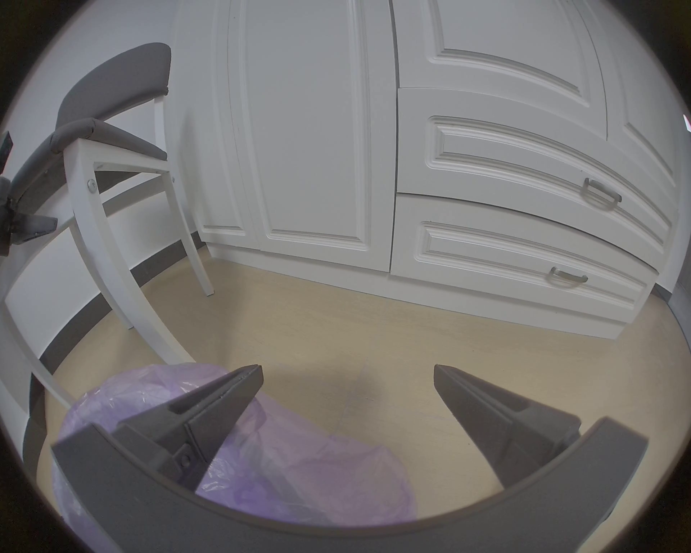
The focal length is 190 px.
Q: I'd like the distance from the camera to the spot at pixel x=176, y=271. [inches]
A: 26.2 in.
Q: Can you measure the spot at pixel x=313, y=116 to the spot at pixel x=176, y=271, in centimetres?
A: Straight line: 85.1 cm.
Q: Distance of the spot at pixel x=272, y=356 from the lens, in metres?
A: The spot at pixel x=272, y=356 sits about 0.350 m away.
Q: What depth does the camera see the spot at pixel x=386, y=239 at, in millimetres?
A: Roughly 382 mm.
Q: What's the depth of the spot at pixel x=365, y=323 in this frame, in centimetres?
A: Its depth is about 41.7 cm.
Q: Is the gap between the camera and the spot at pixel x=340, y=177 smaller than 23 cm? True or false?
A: false
